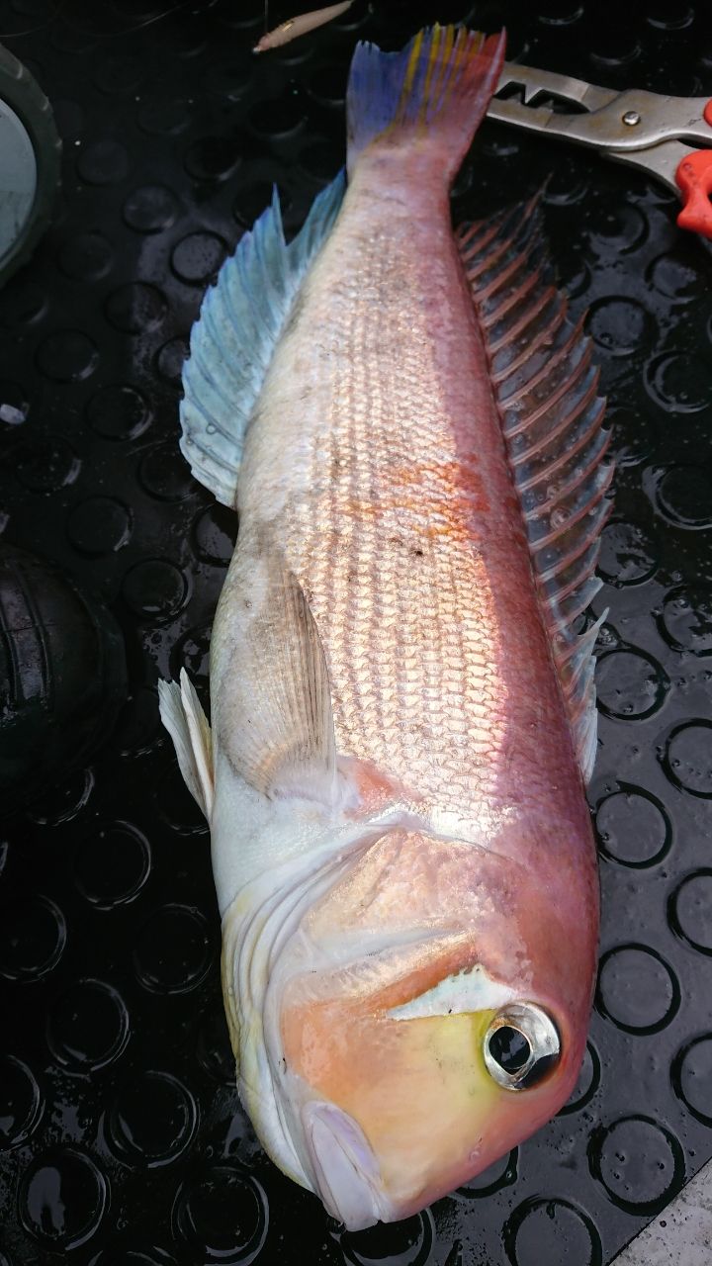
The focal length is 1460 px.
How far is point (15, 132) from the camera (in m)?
0.523
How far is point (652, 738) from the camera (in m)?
0.502
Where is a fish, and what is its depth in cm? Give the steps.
Location: (400, 655)
Edge pixels: (400, 1213), (417, 35)
Size in the image = √((417 - 400)² + (1213 - 35)²) = 1178 px
Physical size ≈ 35.0 cm
Distance = focal length × physical size / size in the image = 1460 × 35.0 / 1178 = 43.4 cm
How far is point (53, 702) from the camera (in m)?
0.465
